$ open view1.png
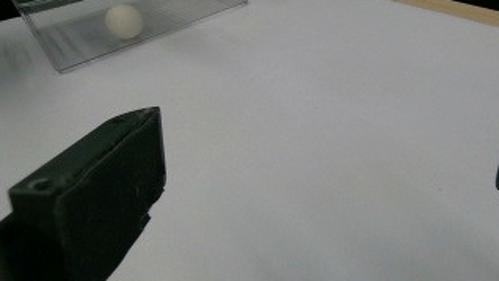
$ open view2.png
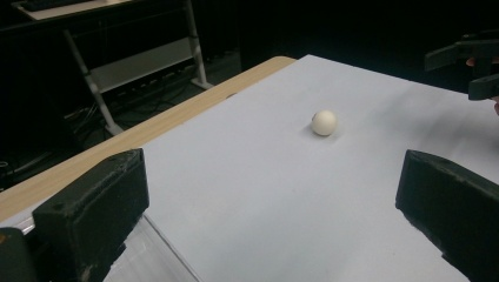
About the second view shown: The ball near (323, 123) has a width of 3.9 cm.
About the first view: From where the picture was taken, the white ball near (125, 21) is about 39.8 cm away.
